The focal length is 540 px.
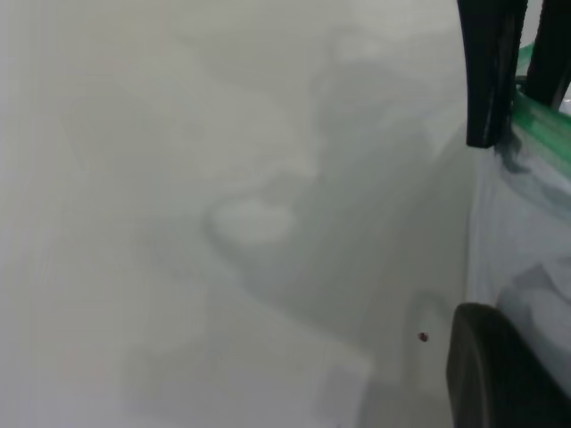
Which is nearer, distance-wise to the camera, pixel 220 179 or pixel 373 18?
pixel 220 179

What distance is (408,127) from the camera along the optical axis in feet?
1.184

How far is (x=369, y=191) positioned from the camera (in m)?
0.330

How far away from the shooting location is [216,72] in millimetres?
393

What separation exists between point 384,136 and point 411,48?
0.094 m

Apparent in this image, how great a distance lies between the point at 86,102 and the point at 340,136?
17.4 cm

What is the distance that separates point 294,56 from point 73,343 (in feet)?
0.819

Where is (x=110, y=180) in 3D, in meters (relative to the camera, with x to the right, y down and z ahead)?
(-0.110, -0.024, 0.334)

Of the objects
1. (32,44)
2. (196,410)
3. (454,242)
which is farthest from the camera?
(32,44)

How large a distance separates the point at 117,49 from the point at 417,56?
0.726 ft

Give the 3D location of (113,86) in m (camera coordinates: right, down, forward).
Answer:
(-0.124, -0.094, 0.384)

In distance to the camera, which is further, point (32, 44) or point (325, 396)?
point (32, 44)

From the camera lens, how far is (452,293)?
28.9cm

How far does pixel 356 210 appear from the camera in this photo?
32.2 centimetres

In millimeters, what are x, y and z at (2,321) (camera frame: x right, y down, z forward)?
(-147, 51, 280)

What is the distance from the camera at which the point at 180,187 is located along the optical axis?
33.1 cm

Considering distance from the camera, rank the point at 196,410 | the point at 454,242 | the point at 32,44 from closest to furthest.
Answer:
1. the point at 196,410
2. the point at 454,242
3. the point at 32,44

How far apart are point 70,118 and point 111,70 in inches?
2.01

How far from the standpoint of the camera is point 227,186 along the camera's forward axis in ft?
1.089

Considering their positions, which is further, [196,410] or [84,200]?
[84,200]

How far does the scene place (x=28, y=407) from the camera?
25.5cm

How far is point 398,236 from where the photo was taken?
31.1 cm

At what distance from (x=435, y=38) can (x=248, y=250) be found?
0.757ft
